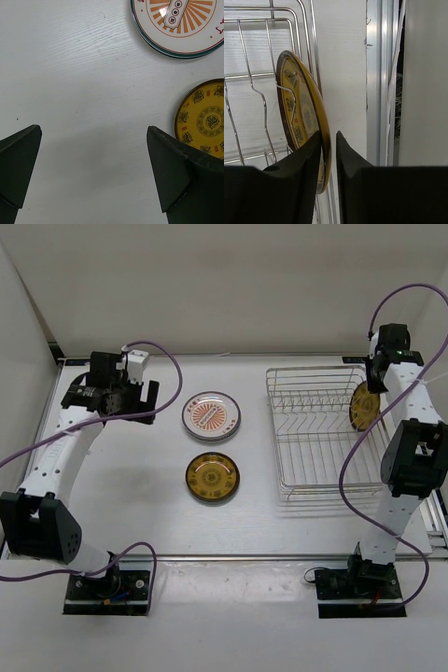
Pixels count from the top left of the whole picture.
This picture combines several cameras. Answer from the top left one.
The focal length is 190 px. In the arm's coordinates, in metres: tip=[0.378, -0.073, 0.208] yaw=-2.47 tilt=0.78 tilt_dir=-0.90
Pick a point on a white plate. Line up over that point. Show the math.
White plate: at (189, 18)
Going straight down, the gripper lands at: (96, 106)
Offset right in the picture ≈ 0.148 m
Offset up in the picture ≈ 0.144 m
Picture right, in the arm's axes = (cos(yaw), sin(yaw)) = (cos(-2.47), sin(-2.47)) = (-0.783, -0.622)
Picture up, in the arm's axes = (-sin(yaw), cos(yaw)) = (0.622, -0.783)
Move = offset right · picture right + offset up · picture up = 0.148 · (-0.783, -0.622) + 0.144 · (0.622, -0.783) = (-0.026, -0.205) m
New position = tip + move = (0.378, -0.073) + (-0.026, -0.205) = (0.352, -0.278) m
Length of the move = √((-0.026)² + (-0.205)²) = 0.207 m
Lined up before moving (within 0.02 m)? 0.207 ≥ 0.02, so no
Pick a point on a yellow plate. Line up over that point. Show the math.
Yellow plate: at (217, 119)
Going straight down, the gripper lands at: (96, 106)
Offset right in the picture ≈ 0.212 m
Offset up in the picture ≈ -0.020 m
Picture right, in the arm's axes = (cos(yaw), sin(yaw)) = (cos(-2.47), sin(-2.47)) = (-0.783, -0.622)
Picture up, in the arm's axes = (-sin(yaw), cos(yaw)) = (0.622, -0.783)
Move = offset right · picture right + offset up · picture up = 0.212 · (-0.783, -0.622) + (-0.020) · (0.622, -0.783) = (-0.178, -0.116) m
New position = tip + move = (0.378, -0.073) + (-0.178, -0.116) = (0.200, -0.189) m
Length of the move = √((-0.178)² + (-0.116)²) = 0.212 m
Lined up before moving (within 0.02 m)? 0.212 ≥ 0.02, so no
